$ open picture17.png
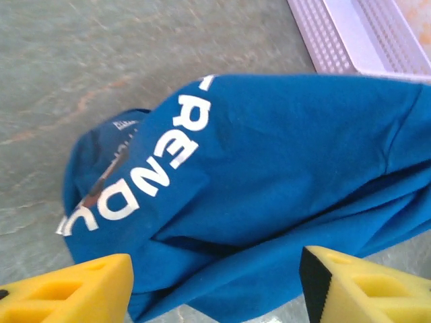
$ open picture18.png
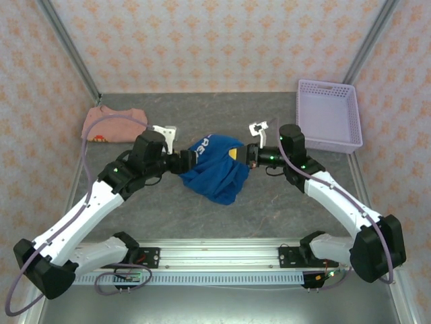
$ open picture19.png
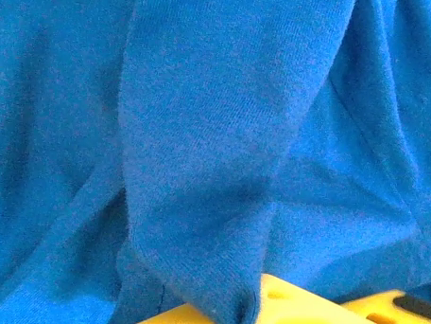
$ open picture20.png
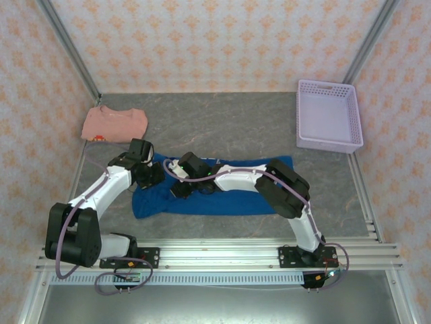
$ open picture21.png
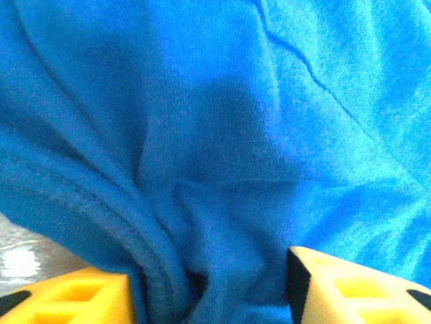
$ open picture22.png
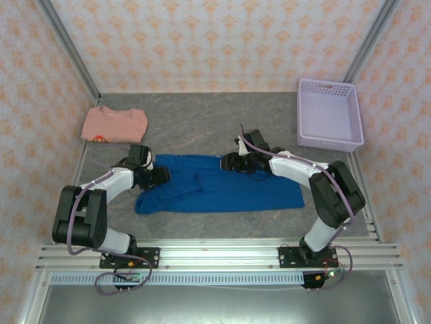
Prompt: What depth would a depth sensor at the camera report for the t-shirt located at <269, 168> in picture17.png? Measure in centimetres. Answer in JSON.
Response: {"value_cm": 19.7}

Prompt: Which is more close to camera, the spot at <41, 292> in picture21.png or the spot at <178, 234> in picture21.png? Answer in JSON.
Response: {"value": "spot at <41, 292> in picture21.png"}

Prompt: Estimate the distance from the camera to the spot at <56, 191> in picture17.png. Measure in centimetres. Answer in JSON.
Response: {"value_cm": 29.8}

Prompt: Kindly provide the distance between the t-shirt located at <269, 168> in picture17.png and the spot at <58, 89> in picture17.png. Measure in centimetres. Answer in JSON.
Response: {"value_cm": 30.1}

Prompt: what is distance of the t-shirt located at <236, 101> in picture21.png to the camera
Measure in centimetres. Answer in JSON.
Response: {"value_cm": 8.7}

